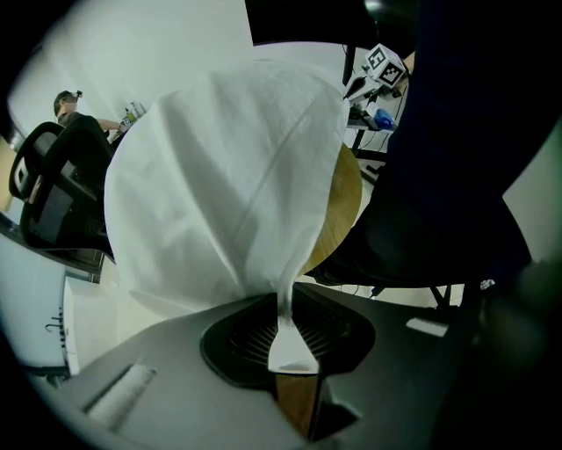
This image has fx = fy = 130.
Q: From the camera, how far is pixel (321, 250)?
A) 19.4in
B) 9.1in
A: B)
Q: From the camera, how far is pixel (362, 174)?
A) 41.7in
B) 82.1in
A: A)
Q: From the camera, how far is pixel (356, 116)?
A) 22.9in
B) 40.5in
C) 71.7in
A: A)
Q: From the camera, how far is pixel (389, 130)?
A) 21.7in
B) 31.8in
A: A)
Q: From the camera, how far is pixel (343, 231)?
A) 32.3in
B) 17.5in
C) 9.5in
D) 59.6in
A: C)
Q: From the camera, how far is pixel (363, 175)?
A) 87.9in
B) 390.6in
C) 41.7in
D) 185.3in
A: C)
